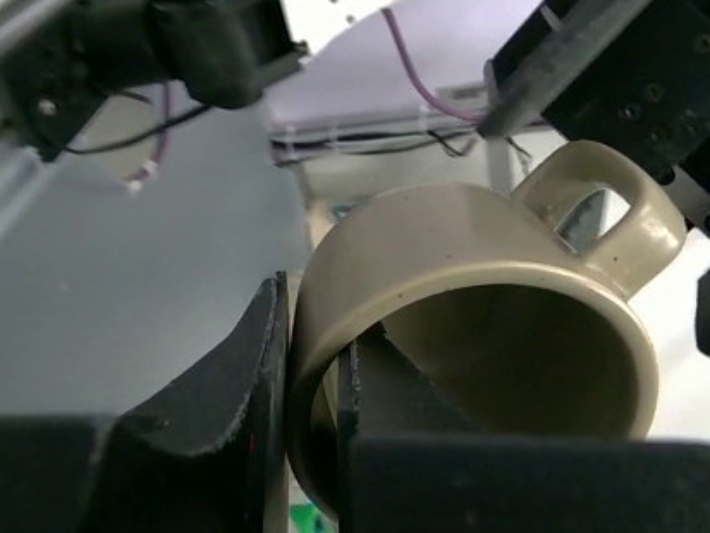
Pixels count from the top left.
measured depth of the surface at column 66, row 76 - 16.8in
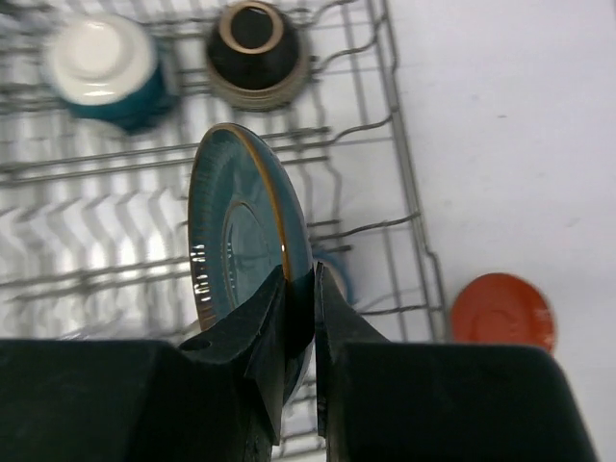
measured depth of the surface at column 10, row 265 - 15.1in
